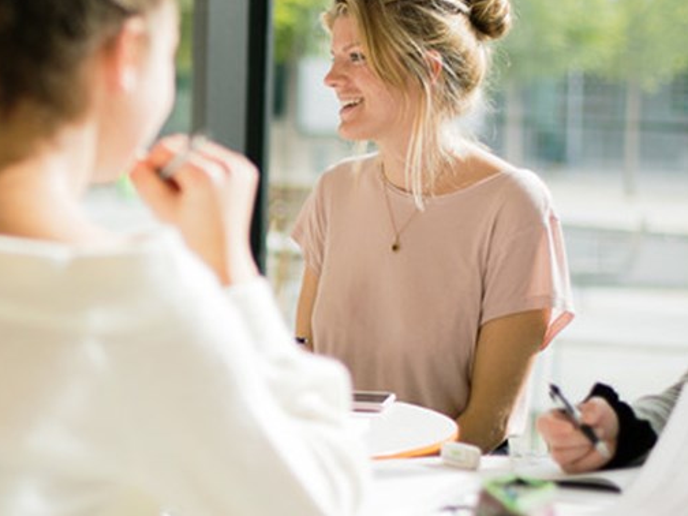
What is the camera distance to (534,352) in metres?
2.52

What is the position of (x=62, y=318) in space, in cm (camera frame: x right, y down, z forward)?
(-21, 5, 114)

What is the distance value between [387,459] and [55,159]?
76 centimetres

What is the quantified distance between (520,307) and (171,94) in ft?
3.99

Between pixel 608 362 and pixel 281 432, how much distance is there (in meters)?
6.79

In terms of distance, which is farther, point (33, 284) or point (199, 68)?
point (199, 68)

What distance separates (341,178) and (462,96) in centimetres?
27

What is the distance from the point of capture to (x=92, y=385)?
3.77ft

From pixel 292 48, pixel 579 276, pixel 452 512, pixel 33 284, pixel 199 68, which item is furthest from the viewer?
pixel 292 48

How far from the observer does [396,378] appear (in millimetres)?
2588

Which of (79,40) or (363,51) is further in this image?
(363,51)

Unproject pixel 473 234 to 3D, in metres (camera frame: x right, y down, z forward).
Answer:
(0.21, -0.04, 2.55)

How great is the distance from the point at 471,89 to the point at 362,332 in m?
0.46

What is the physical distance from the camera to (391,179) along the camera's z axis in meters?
2.66

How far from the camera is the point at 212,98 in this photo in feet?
9.86

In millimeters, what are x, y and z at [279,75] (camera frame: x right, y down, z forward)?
(-406, -1140, 9589)

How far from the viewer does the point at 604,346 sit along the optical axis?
8040 millimetres

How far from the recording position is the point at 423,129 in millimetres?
2613

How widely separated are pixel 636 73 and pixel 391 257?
20.0ft

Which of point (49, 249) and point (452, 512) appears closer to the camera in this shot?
point (49, 249)

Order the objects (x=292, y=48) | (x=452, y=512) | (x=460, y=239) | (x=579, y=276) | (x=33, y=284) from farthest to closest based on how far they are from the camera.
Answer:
(x=292, y=48)
(x=579, y=276)
(x=460, y=239)
(x=452, y=512)
(x=33, y=284)

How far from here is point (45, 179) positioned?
1.26 m

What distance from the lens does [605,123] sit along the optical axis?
8.67 meters
